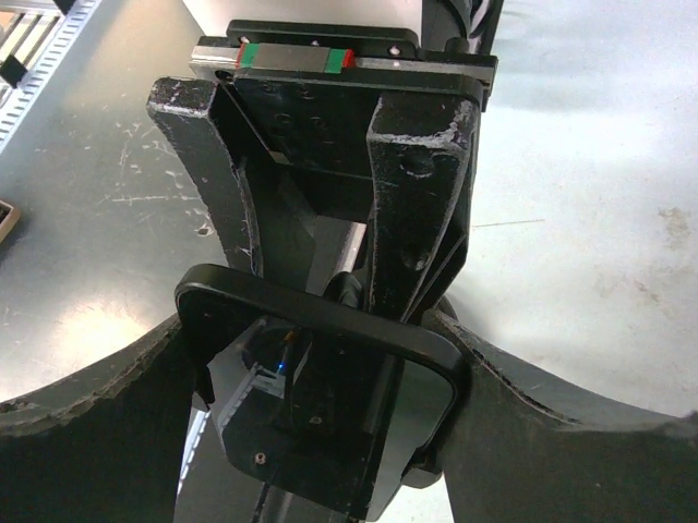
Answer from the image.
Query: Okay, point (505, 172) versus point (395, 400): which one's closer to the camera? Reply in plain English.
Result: Of point (395, 400) and point (505, 172), the one nearer the lens is point (395, 400).
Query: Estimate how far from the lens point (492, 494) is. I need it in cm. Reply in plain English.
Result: Measured from the camera, point (492, 494) is 9.2 cm away.
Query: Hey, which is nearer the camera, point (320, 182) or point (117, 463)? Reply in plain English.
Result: Of point (117, 463) and point (320, 182), the one nearer the lens is point (117, 463).
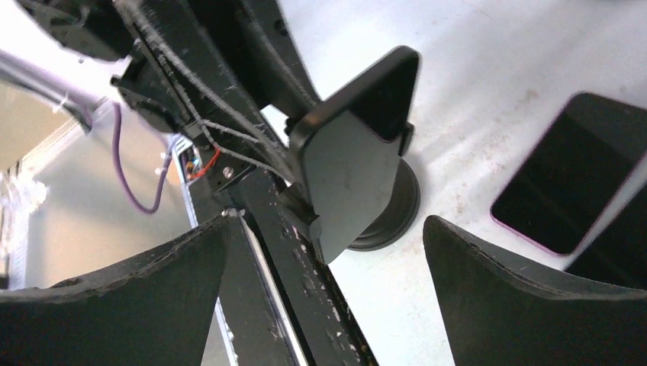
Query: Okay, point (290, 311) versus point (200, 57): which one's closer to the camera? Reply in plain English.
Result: Of point (200, 57) and point (290, 311), the one nearer the lens is point (200, 57).
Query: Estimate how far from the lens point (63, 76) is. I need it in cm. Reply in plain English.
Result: Measured from the camera, point (63, 76) is 61.5 cm away.
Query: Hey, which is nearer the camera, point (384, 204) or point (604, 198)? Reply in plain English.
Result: Of point (604, 198) and point (384, 204), the one nearer the lens is point (384, 204).
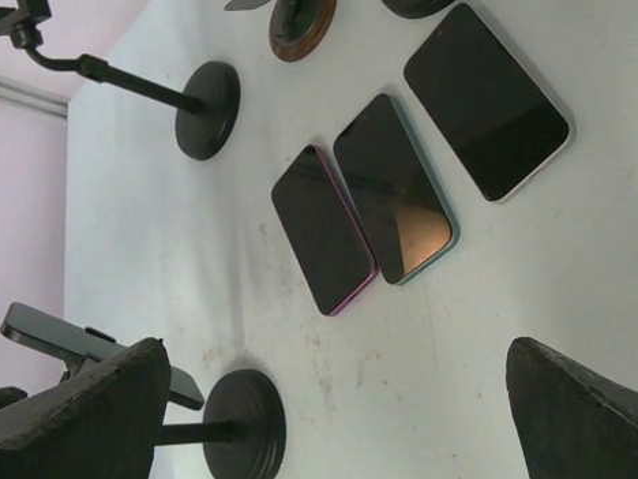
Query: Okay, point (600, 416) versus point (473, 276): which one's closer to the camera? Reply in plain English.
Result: Of point (473, 276) and point (600, 416), the one nearer the lens is point (600, 416).
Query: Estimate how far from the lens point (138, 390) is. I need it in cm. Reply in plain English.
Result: Measured from the camera, point (138, 390) is 12.5 cm away.
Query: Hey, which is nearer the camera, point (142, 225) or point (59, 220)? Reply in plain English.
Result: Of point (59, 220) and point (142, 225), the one nearer the lens is point (142, 225).
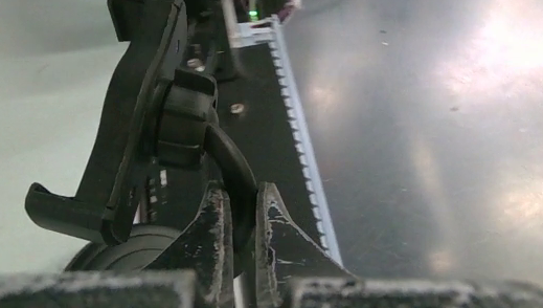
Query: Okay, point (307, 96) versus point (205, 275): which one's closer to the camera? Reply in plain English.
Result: Of point (205, 275) and point (307, 96), the one nearer the lens is point (205, 275).
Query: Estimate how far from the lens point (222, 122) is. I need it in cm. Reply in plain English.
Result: Measured from the camera, point (222, 122) is 36.8 cm away.
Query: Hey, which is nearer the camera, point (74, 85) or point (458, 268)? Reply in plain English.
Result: Of point (458, 268) and point (74, 85), the one nearer the lens is point (458, 268).
